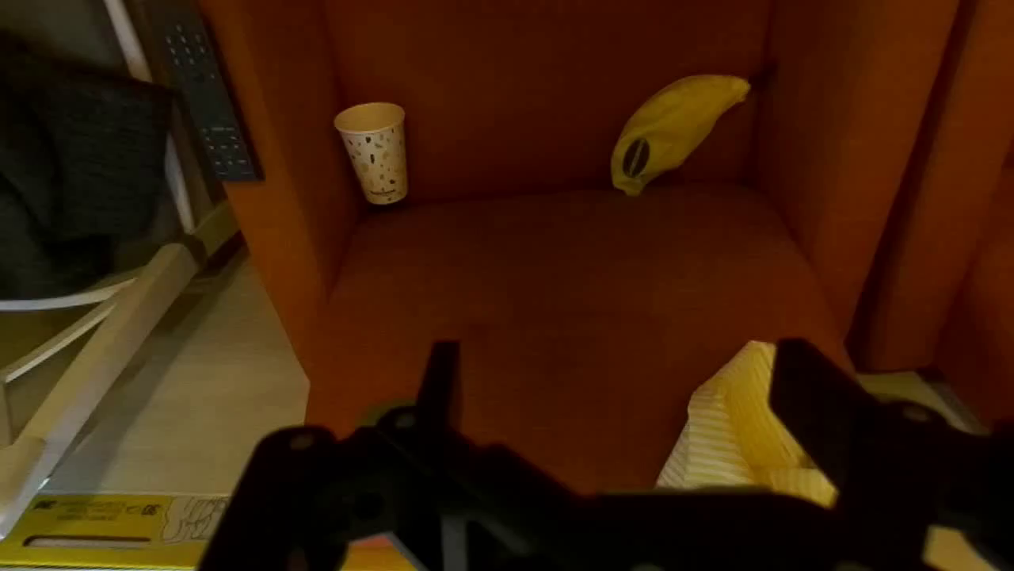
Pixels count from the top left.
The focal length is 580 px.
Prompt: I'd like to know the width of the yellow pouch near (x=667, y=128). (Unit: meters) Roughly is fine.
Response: 0.09 meters.

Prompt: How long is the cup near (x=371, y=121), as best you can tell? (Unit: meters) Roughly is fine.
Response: 0.13 meters.

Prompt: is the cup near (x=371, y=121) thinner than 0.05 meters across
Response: No.

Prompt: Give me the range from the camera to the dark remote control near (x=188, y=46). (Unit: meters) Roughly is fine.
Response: 0.53 meters.

